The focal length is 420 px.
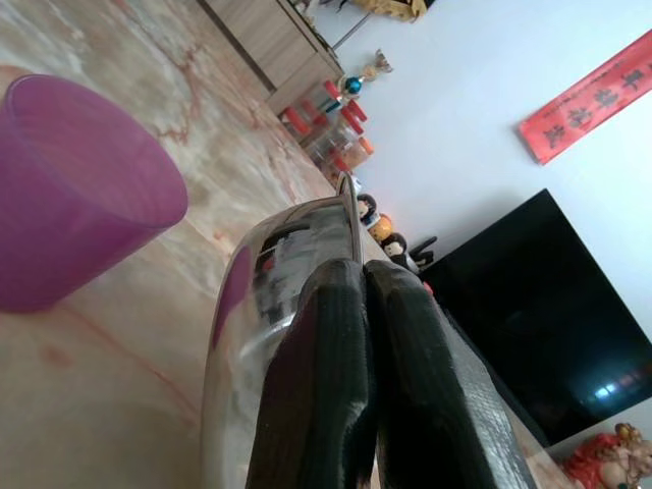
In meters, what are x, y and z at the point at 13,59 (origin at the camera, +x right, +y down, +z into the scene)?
(-0.223, -0.130, 0.290)

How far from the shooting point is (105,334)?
0.703 feet

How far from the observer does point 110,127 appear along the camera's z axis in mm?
189

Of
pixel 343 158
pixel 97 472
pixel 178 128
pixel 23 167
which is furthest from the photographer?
pixel 343 158

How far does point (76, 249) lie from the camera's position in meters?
0.160

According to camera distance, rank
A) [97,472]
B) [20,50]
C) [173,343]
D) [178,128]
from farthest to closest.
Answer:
[178,128] > [20,50] > [173,343] > [97,472]

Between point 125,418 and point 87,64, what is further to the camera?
point 87,64

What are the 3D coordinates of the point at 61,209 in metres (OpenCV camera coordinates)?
(-0.095, -0.012, 0.145)

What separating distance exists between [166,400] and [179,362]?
2.8 cm

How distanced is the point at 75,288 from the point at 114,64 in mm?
315

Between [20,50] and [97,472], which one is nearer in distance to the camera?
[97,472]

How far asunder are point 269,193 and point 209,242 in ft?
0.707

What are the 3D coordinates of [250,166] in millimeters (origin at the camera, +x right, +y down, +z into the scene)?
(-109, -105, 559)

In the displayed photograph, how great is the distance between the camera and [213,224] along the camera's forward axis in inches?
14.97

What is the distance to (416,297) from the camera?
7.3cm

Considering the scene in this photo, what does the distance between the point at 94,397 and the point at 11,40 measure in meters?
0.277

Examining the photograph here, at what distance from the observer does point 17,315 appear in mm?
185

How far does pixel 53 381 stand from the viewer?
0.179 meters

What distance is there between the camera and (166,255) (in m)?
0.297

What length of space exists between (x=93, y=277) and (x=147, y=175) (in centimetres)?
5.3

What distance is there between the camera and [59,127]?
162 mm

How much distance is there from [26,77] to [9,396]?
12.3cm

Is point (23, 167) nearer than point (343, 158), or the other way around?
point (23, 167)
